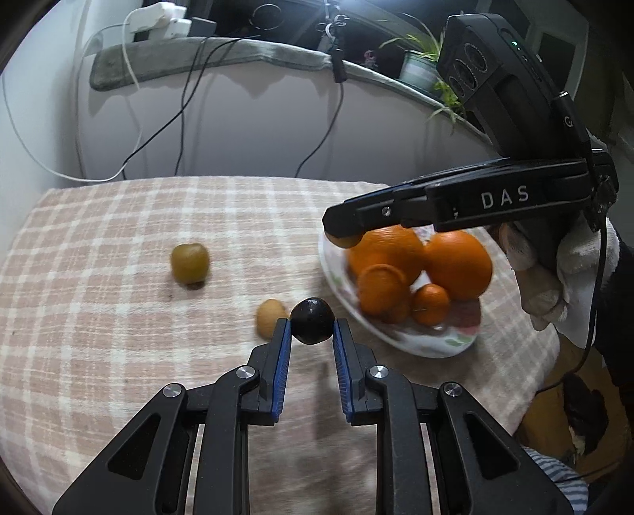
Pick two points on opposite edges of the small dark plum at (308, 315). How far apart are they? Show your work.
True size ≈ 2.3 cm
Opposite edges: (301, 301), (321, 341)
Apparent size = √((321 − 301)² + (341 − 301)²) = 45 px
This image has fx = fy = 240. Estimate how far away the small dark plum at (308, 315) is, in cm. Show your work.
Depth = focal length × true size ÷ apparent size = 240 × 2.3 ÷ 45 = 12.3 cm
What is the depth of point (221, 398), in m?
0.064
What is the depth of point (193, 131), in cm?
35.8
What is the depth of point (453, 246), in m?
0.190
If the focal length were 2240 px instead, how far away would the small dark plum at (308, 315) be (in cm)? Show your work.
Depth = focal length × true size ÷ apparent size = 2240 × 2.3 ÷ 45 = 114.5 cm
